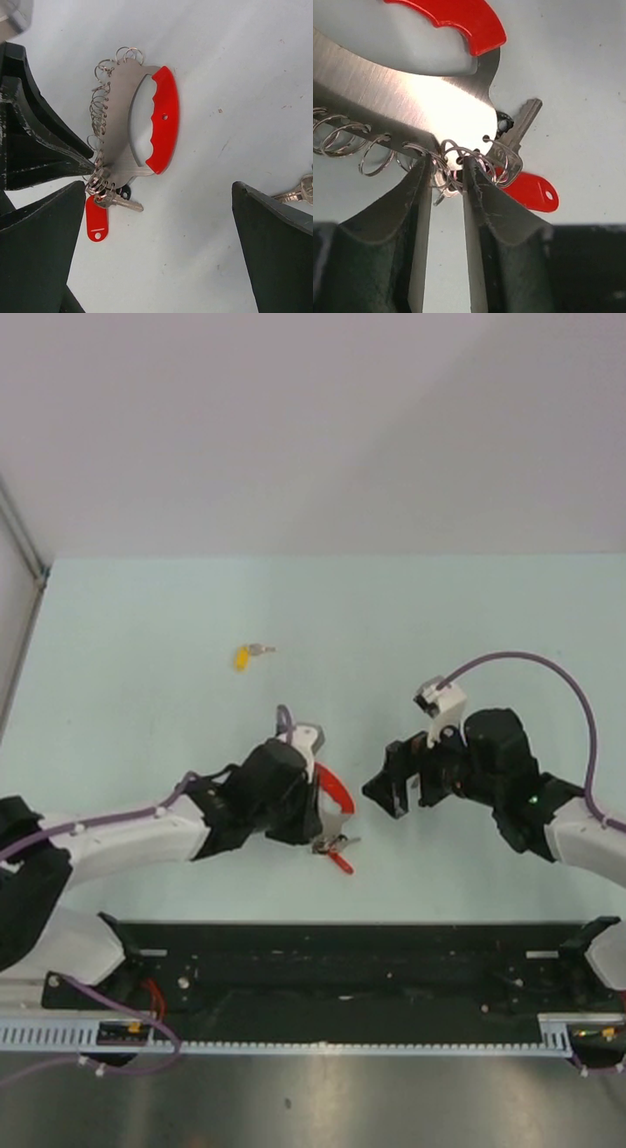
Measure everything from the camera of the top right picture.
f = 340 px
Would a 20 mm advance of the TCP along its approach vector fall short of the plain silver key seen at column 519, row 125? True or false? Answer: true
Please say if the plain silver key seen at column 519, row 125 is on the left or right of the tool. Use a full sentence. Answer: Compared with the jaws, the plain silver key seen at column 519, row 125 is off to the right.
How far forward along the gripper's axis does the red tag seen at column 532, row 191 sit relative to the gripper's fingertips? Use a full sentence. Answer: Along the tool axis, the red tag seen at column 532, row 191 sits beyond the tool tip by 1.3 cm.
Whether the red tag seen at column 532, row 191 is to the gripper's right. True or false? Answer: true
